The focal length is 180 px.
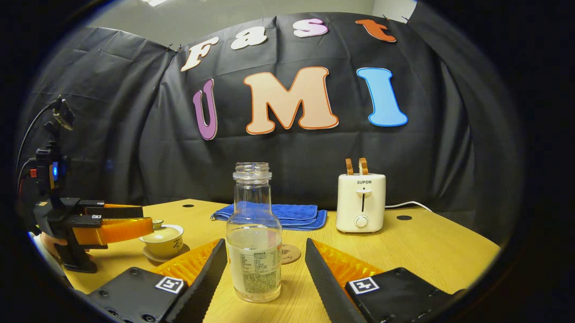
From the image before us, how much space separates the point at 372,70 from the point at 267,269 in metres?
0.782

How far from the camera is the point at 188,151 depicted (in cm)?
80.2

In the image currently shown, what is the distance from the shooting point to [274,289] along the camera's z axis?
0.452 ft

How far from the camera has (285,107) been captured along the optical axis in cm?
63.4

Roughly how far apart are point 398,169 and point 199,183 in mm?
905

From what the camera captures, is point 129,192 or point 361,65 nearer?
point 361,65

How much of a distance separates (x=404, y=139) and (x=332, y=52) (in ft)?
1.654

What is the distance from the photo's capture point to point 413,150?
0.516 meters

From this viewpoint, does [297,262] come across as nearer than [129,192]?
Yes

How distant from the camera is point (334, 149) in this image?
602 mm

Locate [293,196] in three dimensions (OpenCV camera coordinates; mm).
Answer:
(23, 153, 644)

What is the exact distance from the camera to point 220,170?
741 mm

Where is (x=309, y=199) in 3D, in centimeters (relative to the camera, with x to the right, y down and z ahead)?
(8.6, 16.4, 62.8)

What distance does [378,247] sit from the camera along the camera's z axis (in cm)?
27.8

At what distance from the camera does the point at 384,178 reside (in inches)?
14.05

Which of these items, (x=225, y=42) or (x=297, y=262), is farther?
(x=225, y=42)

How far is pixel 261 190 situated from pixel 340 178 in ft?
0.982
